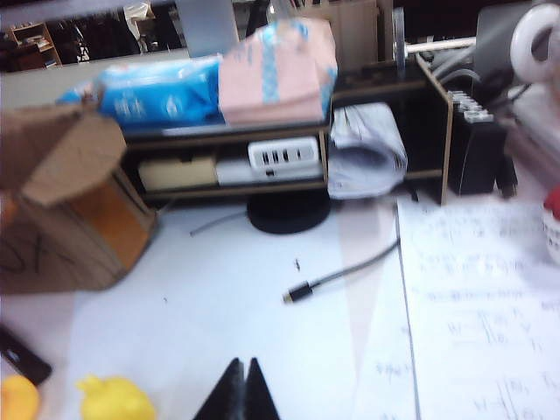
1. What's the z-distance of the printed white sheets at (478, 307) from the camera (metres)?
0.318m
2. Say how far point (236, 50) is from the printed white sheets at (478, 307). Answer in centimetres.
33.9cm
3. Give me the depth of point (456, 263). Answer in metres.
0.363m
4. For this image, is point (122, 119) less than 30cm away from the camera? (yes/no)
No
